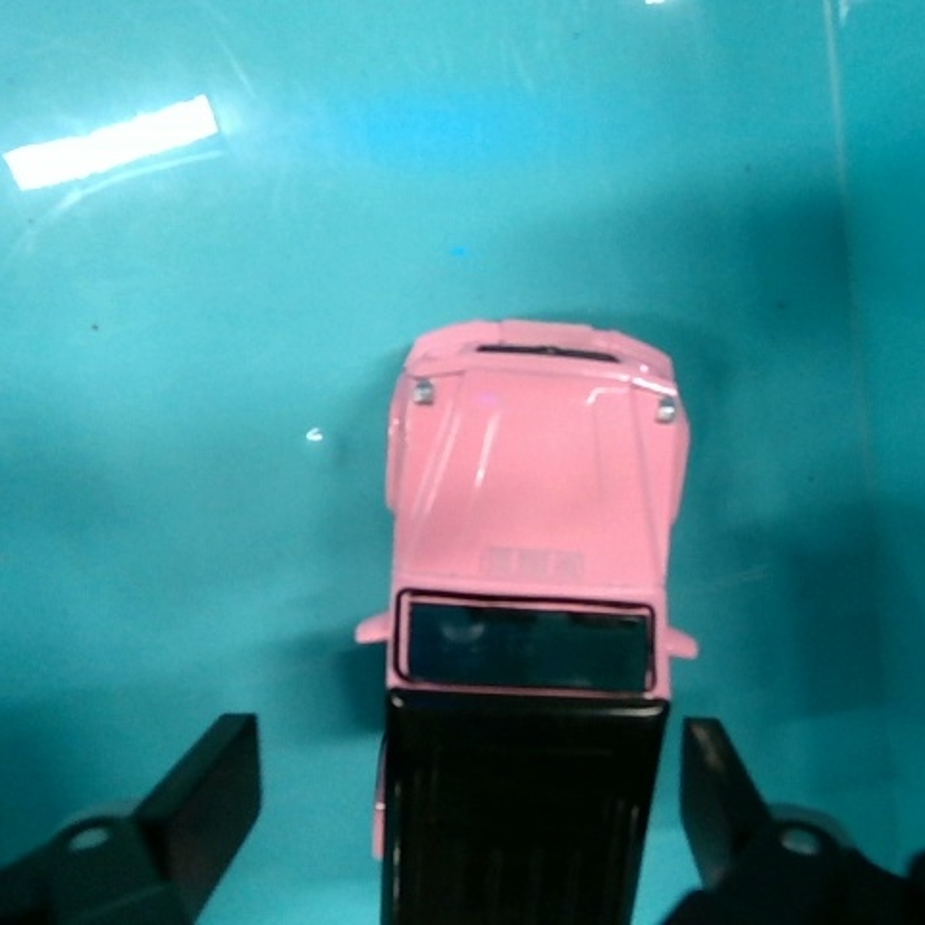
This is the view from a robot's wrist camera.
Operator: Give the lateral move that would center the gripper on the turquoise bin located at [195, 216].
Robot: left 5.1 cm
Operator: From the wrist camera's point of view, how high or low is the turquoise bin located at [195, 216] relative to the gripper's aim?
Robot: up 10.8 cm
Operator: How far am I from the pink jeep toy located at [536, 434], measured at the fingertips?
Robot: 7.4 cm
